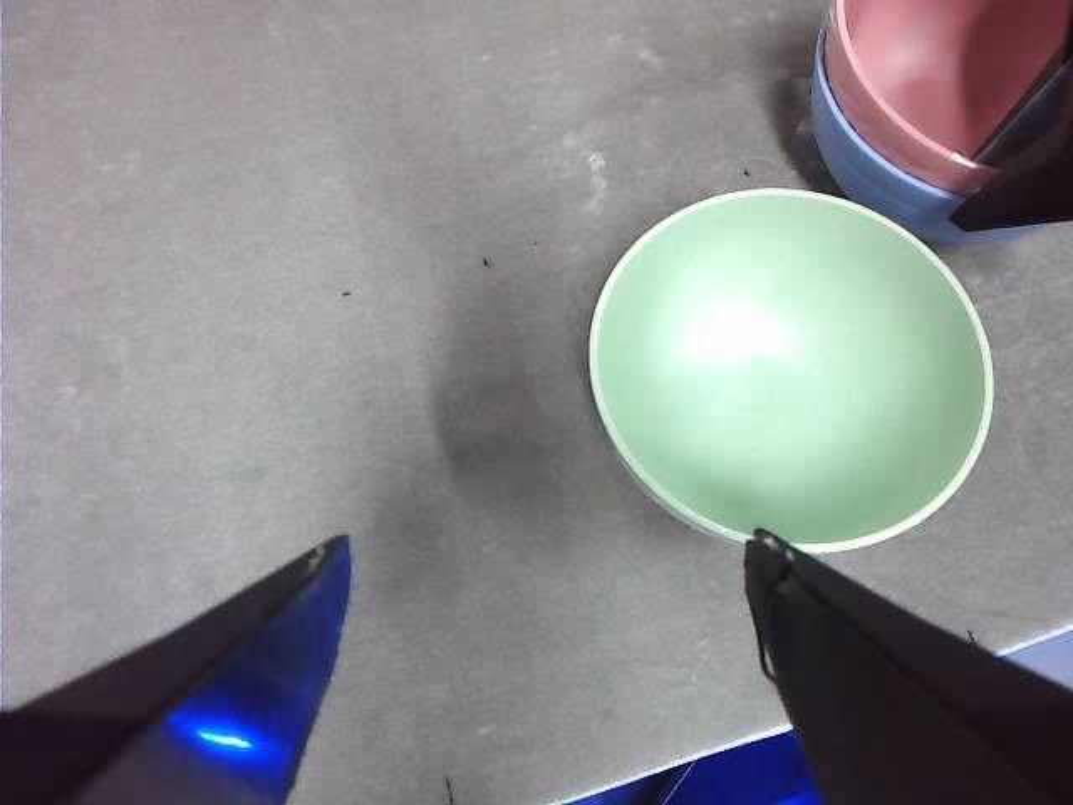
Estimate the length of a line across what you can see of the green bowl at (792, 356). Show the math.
Real size ≈ 14.7 cm
Edge pixels: (591, 338), (991, 398)
Apparent size = √((991 - 591)² + (398 - 338)²) = 404 px
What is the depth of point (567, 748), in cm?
31.2
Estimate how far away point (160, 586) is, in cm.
34.5
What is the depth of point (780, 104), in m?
0.420
